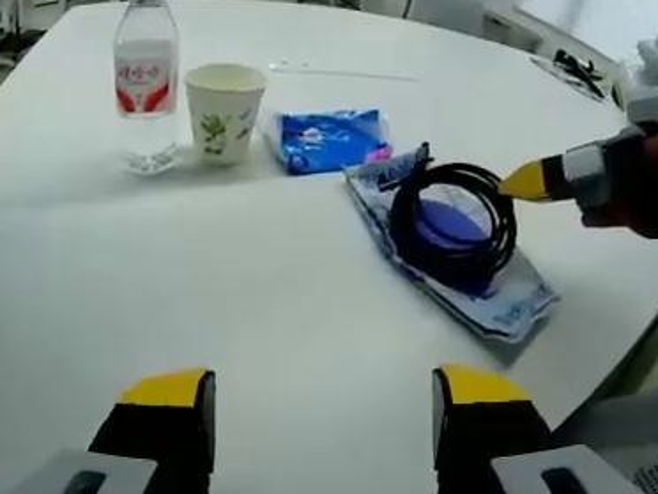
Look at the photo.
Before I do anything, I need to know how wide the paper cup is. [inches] 2.3 in
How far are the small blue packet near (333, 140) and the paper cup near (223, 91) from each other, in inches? 5.7 in
